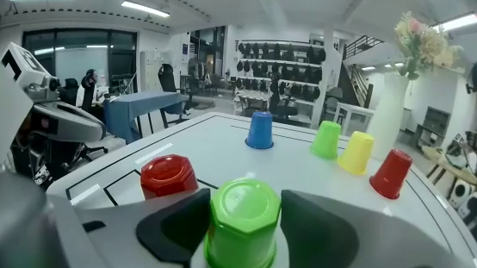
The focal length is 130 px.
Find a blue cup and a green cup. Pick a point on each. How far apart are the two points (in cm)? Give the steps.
Blue cup: at (259, 139), depth ≈ 29.8 cm
Green cup: at (324, 146), depth ≈ 27.5 cm
Gap across the image ≈ 15.2 cm
Depth gap = 29.8 − 27.5 = 2.3 cm
Distance = √(gap across the image² + depth gap²) = √(15.2² + 2.3²) = 15.4 cm
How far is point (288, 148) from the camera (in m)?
0.31
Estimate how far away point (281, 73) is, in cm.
277.4
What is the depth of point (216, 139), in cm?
33.3
